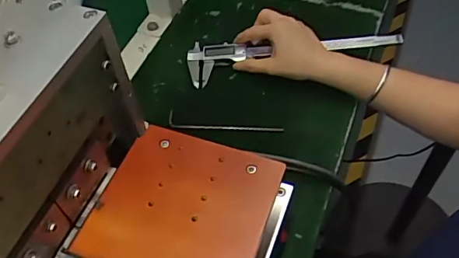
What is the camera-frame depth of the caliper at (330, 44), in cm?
61.8
